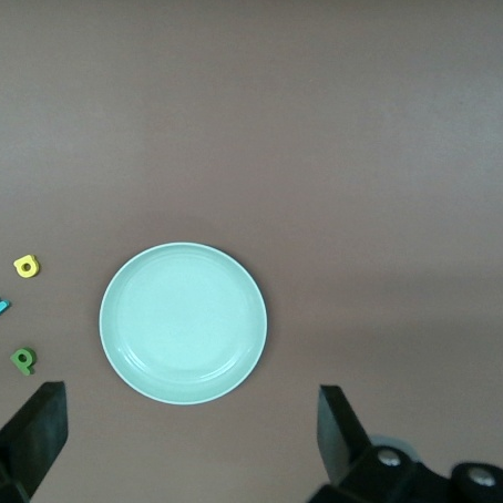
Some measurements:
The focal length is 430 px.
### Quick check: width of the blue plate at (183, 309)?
~197mm

